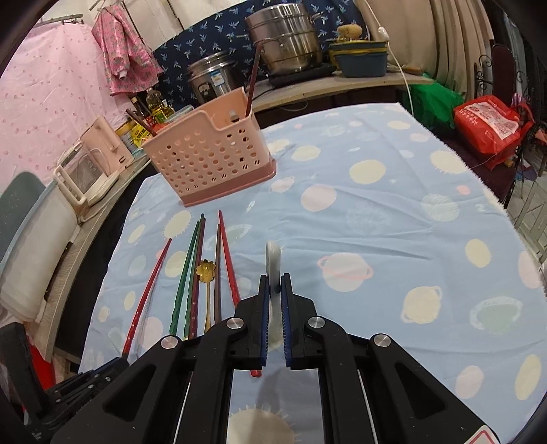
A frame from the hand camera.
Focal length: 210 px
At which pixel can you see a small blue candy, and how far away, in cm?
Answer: No small blue candy visible
How far does the camera sit from the pink perforated holder at column 209, row 161?
Answer: 30.3 centimetres
